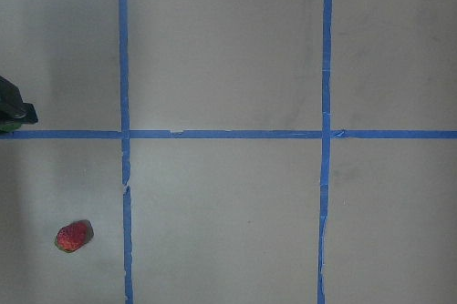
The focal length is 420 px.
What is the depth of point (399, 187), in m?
0.523
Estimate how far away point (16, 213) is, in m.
0.525
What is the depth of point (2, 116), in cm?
37.1
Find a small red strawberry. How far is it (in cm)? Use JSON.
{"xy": [76, 235], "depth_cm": 50.6}
